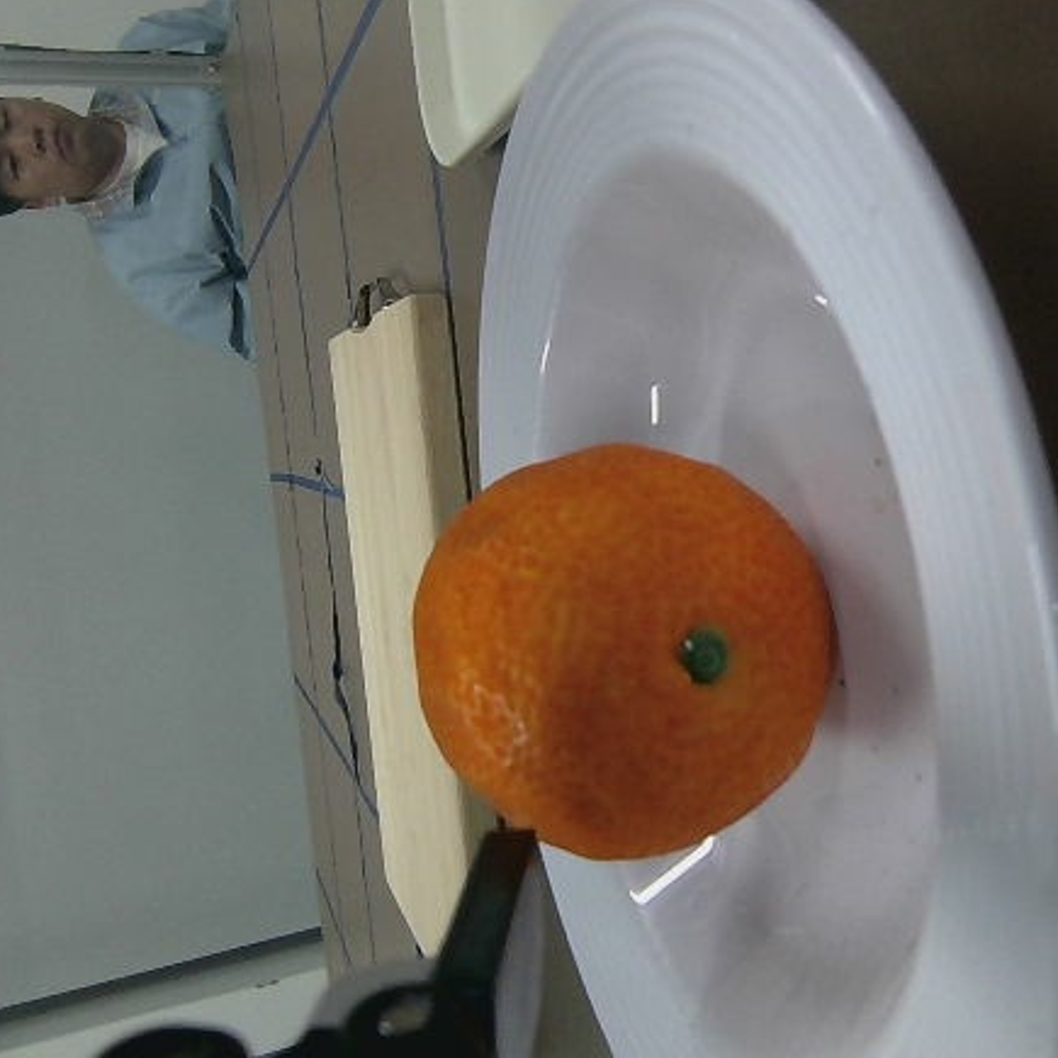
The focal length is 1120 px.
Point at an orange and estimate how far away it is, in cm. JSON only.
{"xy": [628, 643], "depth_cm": 16.6}
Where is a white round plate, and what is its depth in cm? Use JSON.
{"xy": [735, 278], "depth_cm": 20.3}
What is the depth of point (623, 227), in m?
0.216
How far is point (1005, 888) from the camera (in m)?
0.111
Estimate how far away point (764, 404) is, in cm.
21.3
